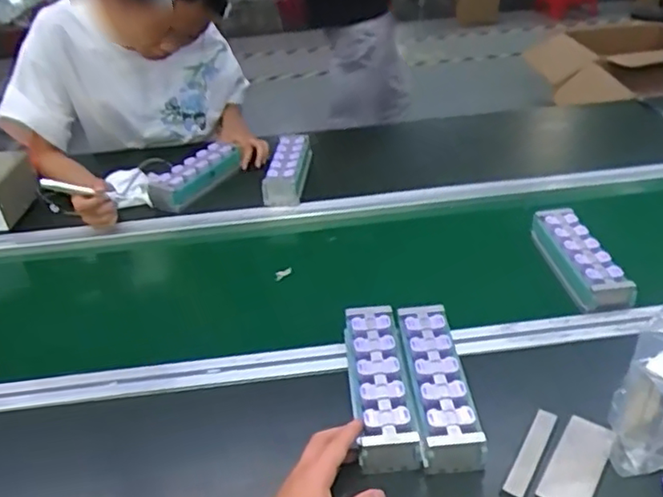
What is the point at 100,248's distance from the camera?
96.6cm

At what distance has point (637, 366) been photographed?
0.54 meters

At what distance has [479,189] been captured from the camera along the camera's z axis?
1022 millimetres

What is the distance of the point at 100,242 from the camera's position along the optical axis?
0.96 metres

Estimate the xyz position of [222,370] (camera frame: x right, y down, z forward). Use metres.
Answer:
(-0.125, 0.140, 0.706)

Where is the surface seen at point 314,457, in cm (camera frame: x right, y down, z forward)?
(-1.5, 18.3, 53.7)

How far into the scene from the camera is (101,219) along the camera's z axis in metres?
0.93

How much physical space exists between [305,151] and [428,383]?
59.6 cm

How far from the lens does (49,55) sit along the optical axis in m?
0.98

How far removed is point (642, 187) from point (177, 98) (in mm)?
834

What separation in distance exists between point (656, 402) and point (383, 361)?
25.4cm

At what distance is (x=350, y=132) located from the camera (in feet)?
4.15

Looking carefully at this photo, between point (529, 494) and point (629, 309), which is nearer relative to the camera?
point (529, 494)

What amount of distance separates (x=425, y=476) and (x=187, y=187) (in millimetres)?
608

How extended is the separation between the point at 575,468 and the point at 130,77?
0.91 m

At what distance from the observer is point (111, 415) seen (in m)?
0.69

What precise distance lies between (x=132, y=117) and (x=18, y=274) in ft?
1.10

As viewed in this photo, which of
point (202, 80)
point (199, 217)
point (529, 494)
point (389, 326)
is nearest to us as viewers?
point (529, 494)

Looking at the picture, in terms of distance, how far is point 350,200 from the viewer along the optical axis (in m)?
1.01

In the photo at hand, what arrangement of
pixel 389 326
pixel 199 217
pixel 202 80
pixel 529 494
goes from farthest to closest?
pixel 202 80, pixel 199 217, pixel 389 326, pixel 529 494

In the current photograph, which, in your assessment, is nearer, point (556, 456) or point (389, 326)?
point (556, 456)

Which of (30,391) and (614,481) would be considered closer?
(614,481)

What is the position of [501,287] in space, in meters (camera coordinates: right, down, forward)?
(0.329, 0.075, 1.185)
